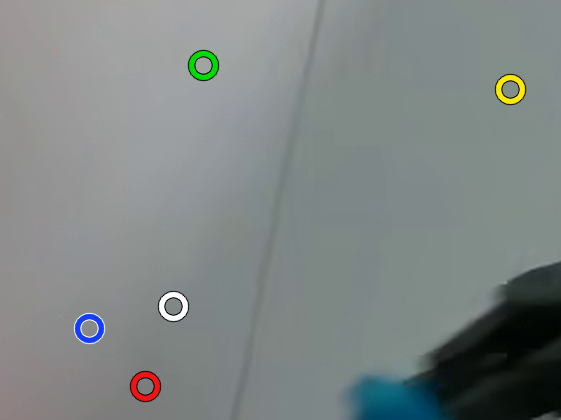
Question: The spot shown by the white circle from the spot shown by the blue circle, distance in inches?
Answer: roughly 2 inches

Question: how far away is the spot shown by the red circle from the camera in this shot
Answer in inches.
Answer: roughly 25 inches

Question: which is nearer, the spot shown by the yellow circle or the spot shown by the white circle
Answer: the spot shown by the white circle

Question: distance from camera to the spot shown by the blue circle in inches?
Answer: roughly 24 inches

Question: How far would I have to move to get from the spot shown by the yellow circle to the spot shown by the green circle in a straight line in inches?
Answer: roughly 12 inches

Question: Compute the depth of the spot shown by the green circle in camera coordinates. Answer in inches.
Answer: roughly 25 inches

